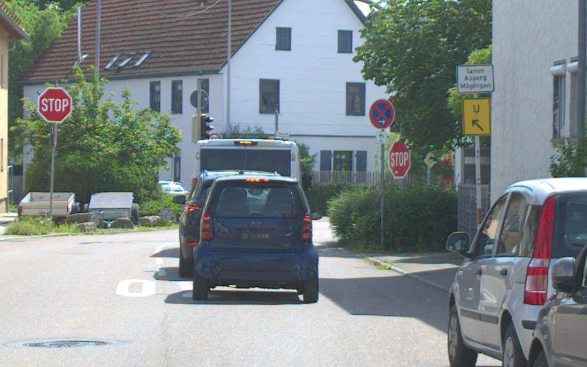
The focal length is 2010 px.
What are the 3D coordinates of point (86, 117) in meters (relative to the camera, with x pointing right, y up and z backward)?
(-5.29, 1.68, -51.18)

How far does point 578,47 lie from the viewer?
27951 mm

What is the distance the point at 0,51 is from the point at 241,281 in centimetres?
3727

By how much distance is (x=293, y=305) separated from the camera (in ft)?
77.7

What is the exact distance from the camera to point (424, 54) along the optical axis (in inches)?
1601

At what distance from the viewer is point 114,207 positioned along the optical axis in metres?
55.0

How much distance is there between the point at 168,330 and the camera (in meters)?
19.1

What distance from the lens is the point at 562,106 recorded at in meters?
29.0

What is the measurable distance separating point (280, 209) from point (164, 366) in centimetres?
861

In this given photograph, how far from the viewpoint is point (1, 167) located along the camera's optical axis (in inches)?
2383

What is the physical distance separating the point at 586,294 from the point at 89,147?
158 feet

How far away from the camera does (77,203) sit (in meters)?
55.0

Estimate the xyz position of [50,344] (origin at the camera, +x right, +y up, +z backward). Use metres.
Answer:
(-2.15, -1.42, -17.72)

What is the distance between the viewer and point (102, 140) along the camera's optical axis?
191ft

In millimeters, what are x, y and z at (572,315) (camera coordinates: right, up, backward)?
(1528, -716, -11090)
